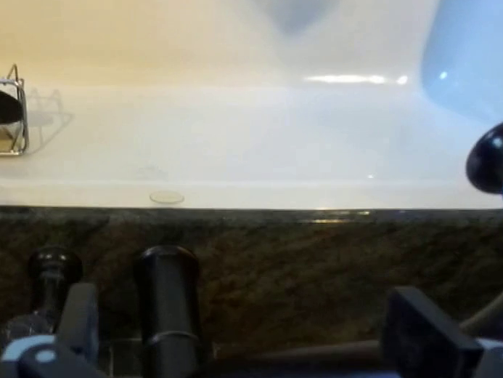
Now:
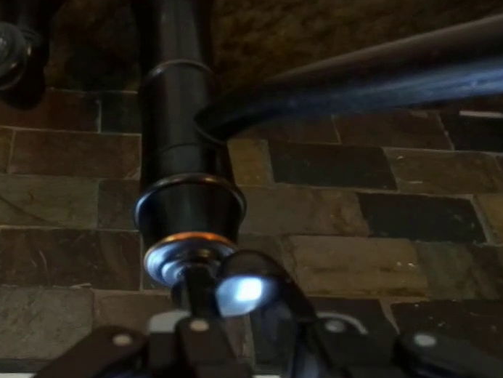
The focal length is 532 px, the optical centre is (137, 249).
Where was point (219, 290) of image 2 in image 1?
moved
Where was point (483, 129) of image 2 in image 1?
hidden
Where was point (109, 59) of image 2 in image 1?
[118, 316]
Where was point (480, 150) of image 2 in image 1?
hidden
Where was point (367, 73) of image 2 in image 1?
[297, 367]
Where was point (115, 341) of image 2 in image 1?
on the gripper
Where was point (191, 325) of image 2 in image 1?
on the gripper
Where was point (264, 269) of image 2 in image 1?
moved
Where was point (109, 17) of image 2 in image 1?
[117, 286]
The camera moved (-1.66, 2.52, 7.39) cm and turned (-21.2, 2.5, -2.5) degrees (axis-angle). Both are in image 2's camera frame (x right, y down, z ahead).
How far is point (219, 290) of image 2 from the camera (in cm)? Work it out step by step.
In image 1: it moved, so can't triangulate
Estimated depth ≈ 17.1 cm
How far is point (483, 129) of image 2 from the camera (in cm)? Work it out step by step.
In image 1: hidden, so can't triangulate
Estimated depth ≈ 46.7 cm
